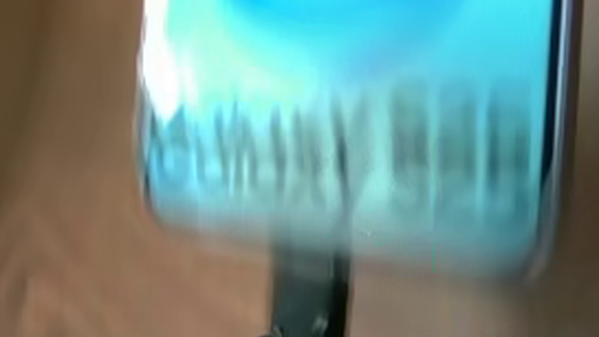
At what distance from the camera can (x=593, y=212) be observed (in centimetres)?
19.7

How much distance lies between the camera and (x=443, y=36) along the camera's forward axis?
9.1 cm

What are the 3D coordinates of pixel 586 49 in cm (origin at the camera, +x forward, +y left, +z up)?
(20.7, -8.4, 3.5)

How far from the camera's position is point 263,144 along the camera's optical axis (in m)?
0.106

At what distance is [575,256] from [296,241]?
0.124 meters

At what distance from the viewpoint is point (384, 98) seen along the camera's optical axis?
0.095 m

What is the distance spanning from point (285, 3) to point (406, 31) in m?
0.021

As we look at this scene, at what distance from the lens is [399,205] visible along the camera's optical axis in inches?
3.70

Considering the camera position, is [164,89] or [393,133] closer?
[393,133]

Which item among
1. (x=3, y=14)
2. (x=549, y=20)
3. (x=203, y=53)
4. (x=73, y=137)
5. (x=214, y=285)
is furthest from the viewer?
(x=3, y=14)

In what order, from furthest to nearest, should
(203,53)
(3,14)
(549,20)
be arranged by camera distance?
(3,14) → (203,53) → (549,20)

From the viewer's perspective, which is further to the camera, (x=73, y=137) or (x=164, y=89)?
(x=73, y=137)

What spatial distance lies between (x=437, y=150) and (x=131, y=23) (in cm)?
47.7

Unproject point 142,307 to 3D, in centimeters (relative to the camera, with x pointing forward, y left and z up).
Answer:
(41.9, 9.1, -7.9)

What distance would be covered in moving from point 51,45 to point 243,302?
48.4 centimetres

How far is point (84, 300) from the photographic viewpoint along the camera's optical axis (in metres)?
0.497

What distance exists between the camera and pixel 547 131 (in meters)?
0.084

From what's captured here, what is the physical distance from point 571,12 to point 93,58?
0.552m

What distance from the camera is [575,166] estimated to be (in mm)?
204

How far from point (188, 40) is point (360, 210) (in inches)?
1.67

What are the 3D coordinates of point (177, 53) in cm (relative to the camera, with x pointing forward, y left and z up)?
(11.8, 2.0, 1.9)

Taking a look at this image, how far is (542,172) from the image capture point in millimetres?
84
